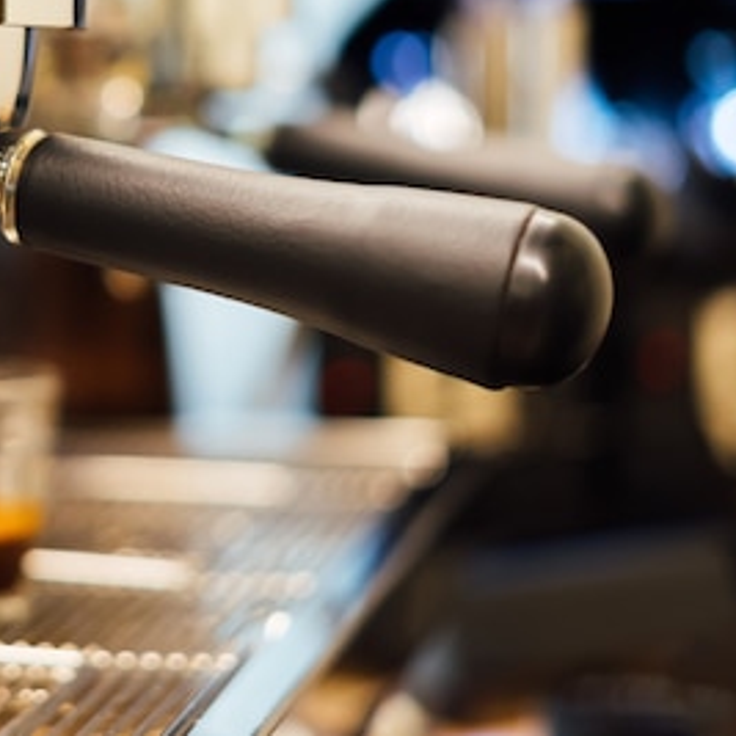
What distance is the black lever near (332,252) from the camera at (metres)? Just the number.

0.528

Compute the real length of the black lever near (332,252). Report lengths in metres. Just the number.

0.112

